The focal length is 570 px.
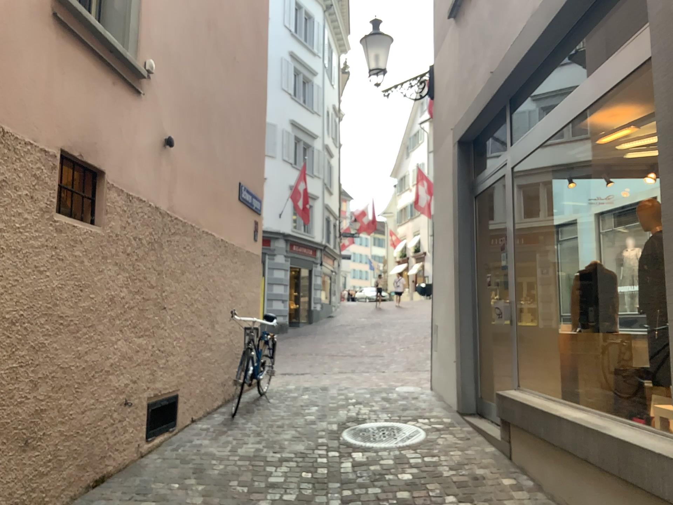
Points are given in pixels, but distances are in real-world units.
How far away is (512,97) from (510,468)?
2.66 m

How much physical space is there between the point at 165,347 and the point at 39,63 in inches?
93.5

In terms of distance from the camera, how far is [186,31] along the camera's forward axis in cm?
489

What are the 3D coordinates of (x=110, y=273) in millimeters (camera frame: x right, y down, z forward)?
(-1432, 135, 3693)

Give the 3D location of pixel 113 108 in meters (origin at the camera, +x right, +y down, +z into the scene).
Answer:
(-1.44, -0.96, 3.76)

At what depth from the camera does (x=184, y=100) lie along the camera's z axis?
492 centimetres

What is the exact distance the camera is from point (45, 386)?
302 cm

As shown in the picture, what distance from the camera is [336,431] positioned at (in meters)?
4.86

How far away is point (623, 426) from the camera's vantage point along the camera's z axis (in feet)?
9.08

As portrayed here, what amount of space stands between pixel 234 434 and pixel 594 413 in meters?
2.84

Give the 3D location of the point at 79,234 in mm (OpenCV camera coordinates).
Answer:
(-1475, -109, 3328)

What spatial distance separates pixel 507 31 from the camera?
4.21 m

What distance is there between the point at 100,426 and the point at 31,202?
1.50 metres

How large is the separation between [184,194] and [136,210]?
90cm

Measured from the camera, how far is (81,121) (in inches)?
133

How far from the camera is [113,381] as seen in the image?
12.2 feet

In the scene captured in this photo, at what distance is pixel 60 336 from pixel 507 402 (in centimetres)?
291

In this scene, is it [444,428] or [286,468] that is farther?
[444,428]

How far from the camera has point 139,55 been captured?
4164 millimetres

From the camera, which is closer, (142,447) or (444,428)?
(142,447)
